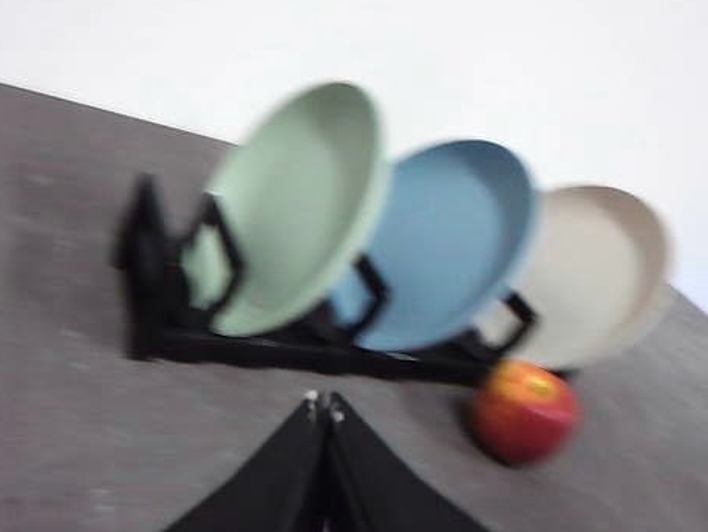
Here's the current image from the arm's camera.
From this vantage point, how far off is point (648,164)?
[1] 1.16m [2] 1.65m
1
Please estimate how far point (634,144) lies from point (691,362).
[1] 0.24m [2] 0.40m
2
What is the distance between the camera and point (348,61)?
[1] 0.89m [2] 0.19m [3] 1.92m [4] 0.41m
1
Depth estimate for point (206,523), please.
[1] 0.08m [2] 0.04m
1
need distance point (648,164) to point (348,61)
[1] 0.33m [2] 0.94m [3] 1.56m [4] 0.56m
4
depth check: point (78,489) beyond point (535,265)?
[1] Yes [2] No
2
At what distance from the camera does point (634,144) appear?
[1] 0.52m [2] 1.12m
2
